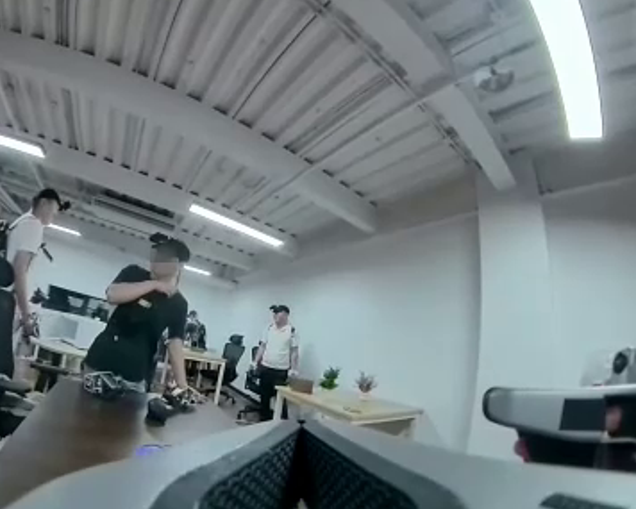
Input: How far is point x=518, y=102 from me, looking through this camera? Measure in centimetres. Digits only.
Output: 168.5
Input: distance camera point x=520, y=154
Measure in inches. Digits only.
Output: 81.4
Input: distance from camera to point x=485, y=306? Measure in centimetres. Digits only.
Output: 196.2
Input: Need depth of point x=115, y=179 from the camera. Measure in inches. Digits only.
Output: 118.9
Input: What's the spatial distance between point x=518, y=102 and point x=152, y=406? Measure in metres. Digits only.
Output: 2.904
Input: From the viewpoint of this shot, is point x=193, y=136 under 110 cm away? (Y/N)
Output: N
